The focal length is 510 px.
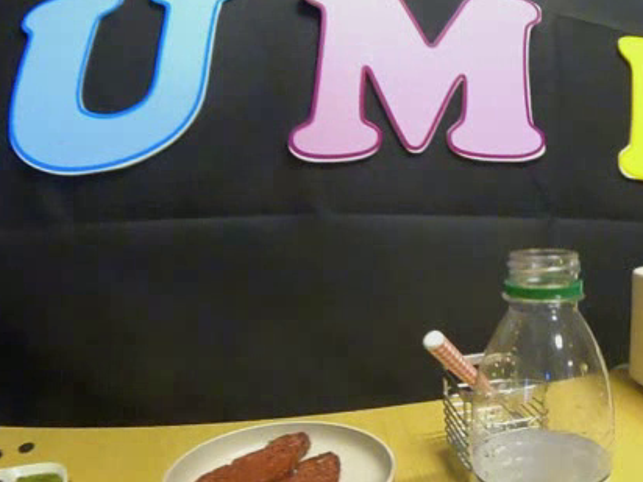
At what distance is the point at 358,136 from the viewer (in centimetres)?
63.0

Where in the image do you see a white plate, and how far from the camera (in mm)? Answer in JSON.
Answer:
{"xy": [359, 464], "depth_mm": 407}

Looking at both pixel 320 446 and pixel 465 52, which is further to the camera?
pixel 465 52

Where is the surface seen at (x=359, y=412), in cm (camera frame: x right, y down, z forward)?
(3.5, 22.8, 57.4)

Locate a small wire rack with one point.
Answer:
(470, 412)

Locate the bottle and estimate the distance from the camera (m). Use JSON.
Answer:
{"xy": [542, 454], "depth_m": 0.157}

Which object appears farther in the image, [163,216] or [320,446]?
[163,216]

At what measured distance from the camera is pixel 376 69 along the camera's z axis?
63.7 centimetres

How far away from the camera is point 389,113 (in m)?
0.64

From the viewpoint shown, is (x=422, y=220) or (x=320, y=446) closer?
(x=320, y=446)

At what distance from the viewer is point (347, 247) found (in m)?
0.62

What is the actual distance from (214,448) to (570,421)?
0.37 metres

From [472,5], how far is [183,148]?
1.495 feet

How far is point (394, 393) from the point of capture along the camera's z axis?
0.63 meters

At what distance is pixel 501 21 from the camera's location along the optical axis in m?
0.67

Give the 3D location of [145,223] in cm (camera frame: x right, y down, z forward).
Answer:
(-21.6, -2.8, 59.4)

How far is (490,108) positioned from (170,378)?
22.69 inches

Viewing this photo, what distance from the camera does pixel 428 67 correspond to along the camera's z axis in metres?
0.65

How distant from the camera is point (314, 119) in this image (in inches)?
24.47

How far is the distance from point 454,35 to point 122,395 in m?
0.69
